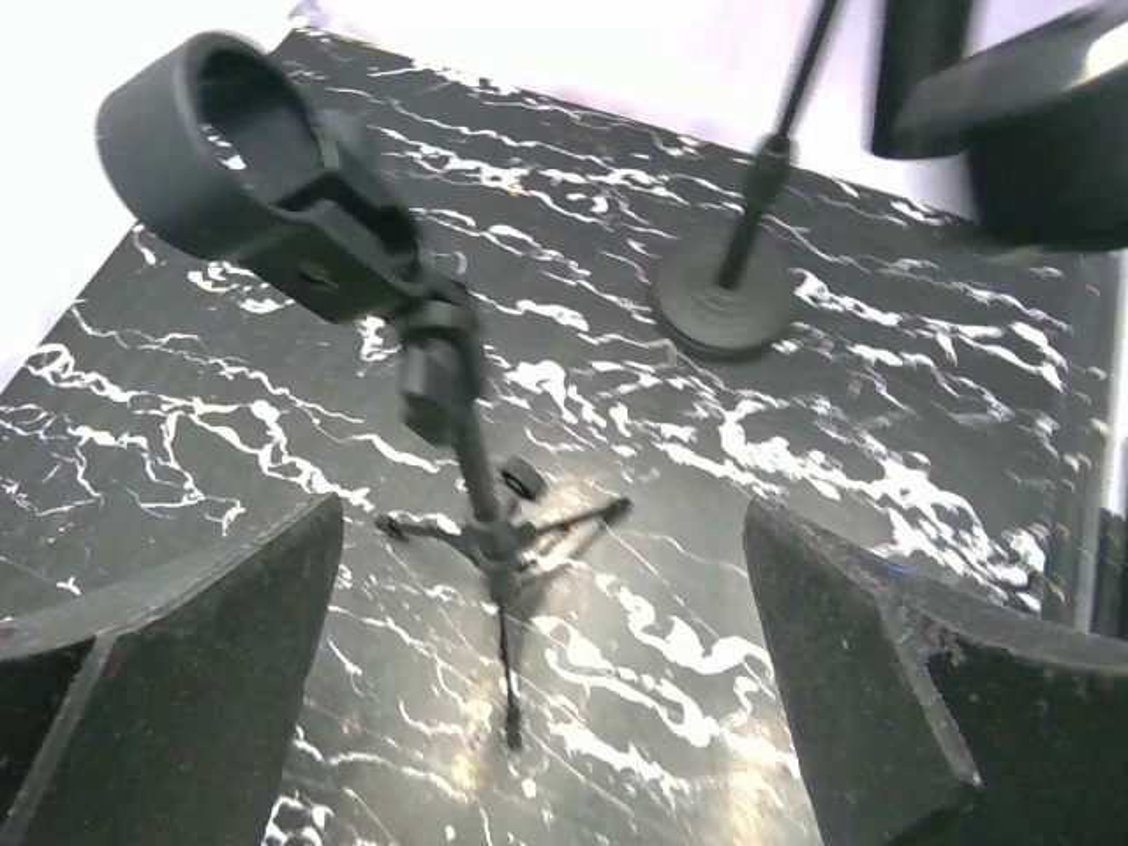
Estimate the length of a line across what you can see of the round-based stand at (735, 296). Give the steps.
True size ≈ 10.2 cm
Edges: (653, 296), (794, 296)
Size in pixels = 794 − 653 = 141 px
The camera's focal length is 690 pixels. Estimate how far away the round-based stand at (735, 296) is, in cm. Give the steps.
Distance from the camera = focal length × true size / size in pixels = 690 × 10.2 / 141 = 49.9 cm
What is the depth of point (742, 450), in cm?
46.8
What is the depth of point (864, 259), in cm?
53.1
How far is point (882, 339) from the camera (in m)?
0.503
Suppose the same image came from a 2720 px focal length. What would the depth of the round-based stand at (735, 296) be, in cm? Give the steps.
Distance from the camera = focal length × true size / size in pixels = 2720 × 10.2 / 141 = 196.8 cm
